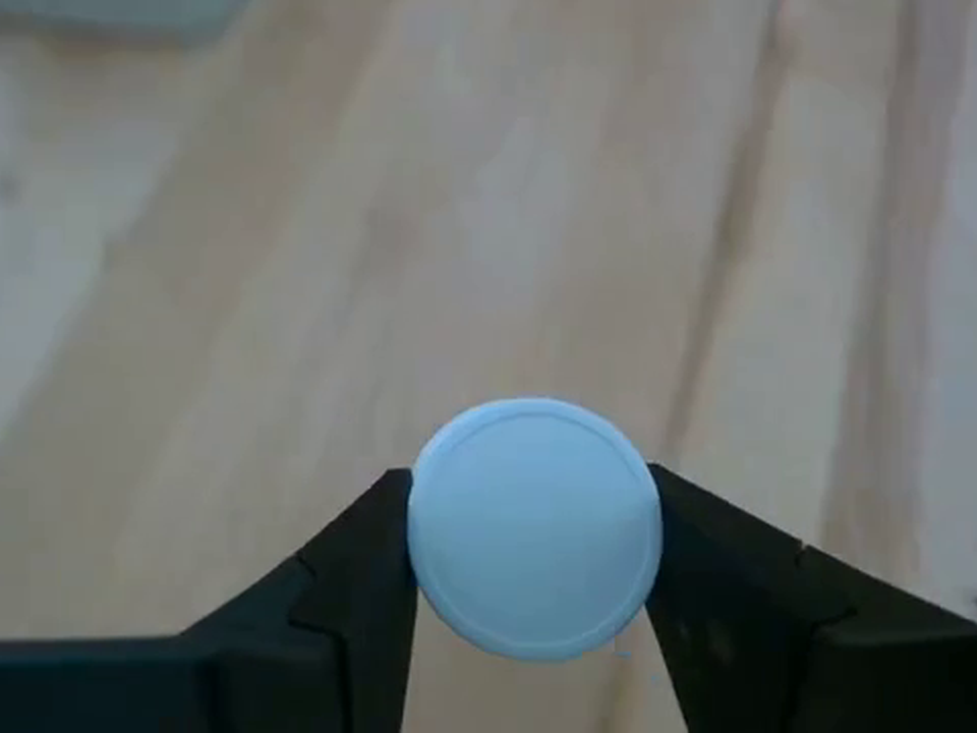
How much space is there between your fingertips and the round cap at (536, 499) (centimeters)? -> 1.9
